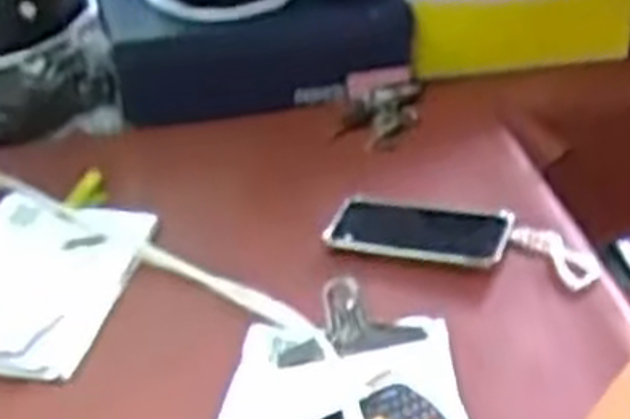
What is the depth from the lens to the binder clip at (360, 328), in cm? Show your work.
Opposite edges: (276, 362), (426, 331)
Real size across the line of sight ≈ 12.0 cm
Apparent size = sqrt((426 - 276)^2 + (362 - 331)^2) = 153 px
Focal length ≈ 1100 px
Distance = focal length * real size / apparent size = 1100 * 12.0 / 153 = 86.3 cm
